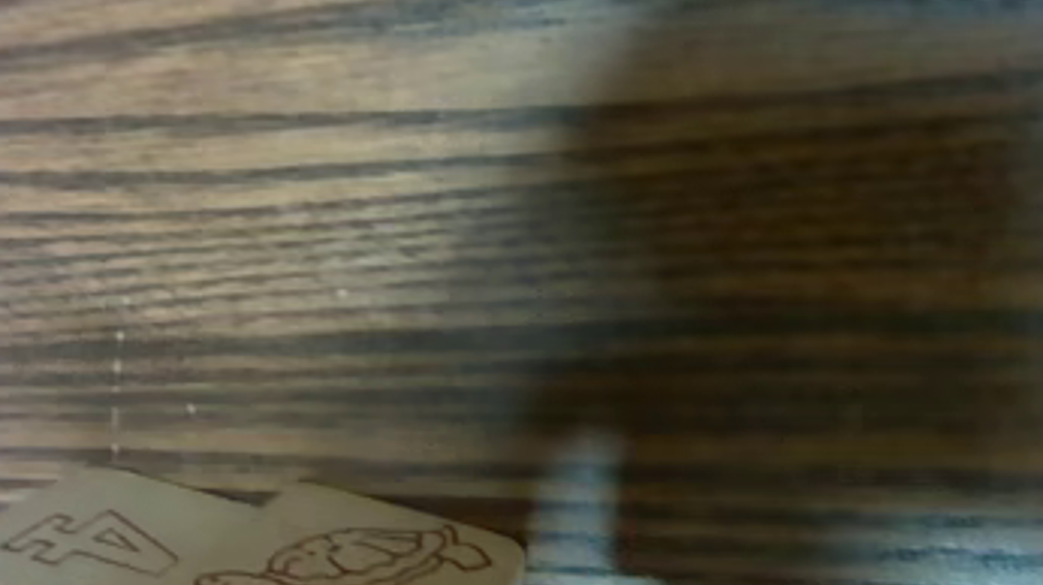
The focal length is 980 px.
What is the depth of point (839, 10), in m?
0.089
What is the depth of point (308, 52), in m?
0.103
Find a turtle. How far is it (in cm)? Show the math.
Pixel: (342, 565)
Edge pixels: (197, 579), (432, 572)
Apparent size = √((432 - 197)² + (579 - 572)²) = 235 px
Actual size ≈ 2.4 cm
Depth = focal length × actual size / apparent size = 980 × 2.4 / 235 = 10.0 cm
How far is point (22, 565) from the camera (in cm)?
10.4
